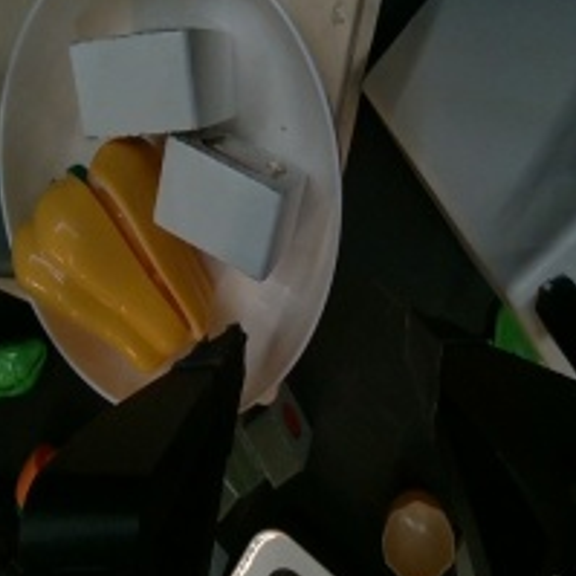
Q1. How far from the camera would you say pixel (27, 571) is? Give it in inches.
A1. 2.8in

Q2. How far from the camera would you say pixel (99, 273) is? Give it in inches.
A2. 5.5in

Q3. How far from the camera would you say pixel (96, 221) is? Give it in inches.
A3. 5.5in

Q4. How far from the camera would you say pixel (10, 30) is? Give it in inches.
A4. 6.7in

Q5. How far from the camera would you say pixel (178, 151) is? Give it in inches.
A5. 5.3in

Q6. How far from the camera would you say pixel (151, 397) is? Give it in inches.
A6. 3.9in

